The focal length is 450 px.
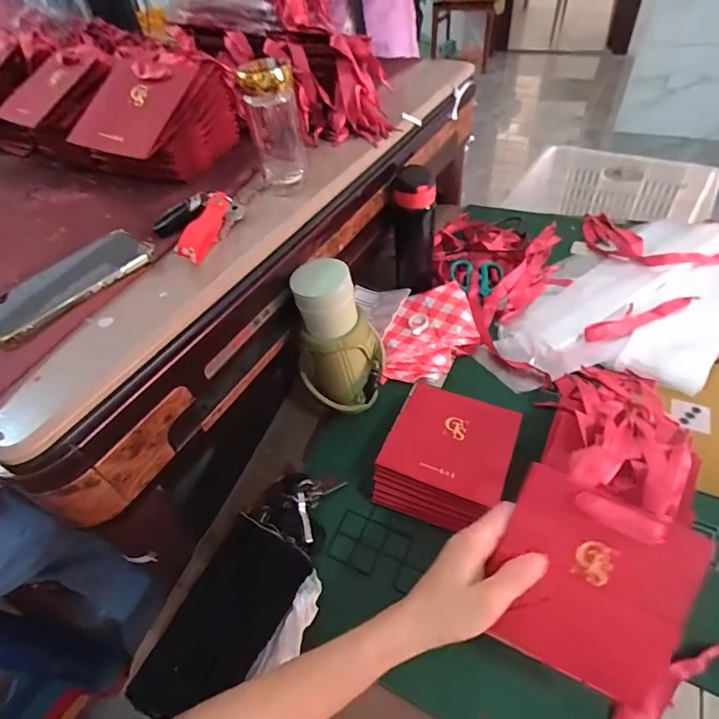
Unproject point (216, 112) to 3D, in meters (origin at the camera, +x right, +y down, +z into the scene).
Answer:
(-0.189, -0.327, 0.592)

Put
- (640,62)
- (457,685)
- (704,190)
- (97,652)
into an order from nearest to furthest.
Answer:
(457,685)
(97,652)
(704,190)
(640,62)

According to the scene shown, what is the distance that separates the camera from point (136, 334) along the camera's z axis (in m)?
0.40

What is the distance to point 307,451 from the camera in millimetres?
608

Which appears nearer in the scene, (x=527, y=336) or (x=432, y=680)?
(x=432, y=680)

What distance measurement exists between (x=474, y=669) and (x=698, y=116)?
2.57 meters

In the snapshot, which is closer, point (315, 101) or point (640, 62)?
point (315, 101)

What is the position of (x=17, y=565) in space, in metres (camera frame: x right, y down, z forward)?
(-0.411, 0.248, 0.537)

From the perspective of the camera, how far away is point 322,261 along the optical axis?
52.0 centimetres

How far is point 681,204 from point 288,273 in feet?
4.17

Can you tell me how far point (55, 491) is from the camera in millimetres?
352

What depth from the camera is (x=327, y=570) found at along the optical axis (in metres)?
0.50

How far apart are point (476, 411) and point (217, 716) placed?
0.40 meters

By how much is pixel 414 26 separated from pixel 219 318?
0.87m

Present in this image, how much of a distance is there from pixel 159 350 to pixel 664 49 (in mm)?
2587

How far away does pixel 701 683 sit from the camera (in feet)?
1.30

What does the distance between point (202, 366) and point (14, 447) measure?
15.8cm

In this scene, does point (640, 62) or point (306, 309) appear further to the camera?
point (640, 62)

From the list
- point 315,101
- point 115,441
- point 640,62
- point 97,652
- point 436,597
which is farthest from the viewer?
point 640,62

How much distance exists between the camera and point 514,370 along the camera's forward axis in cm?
65.3

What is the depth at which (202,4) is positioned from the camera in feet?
2.48

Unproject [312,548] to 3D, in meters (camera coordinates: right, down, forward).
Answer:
(-0.054, 0.217, 0.510)

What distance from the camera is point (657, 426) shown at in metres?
0.49
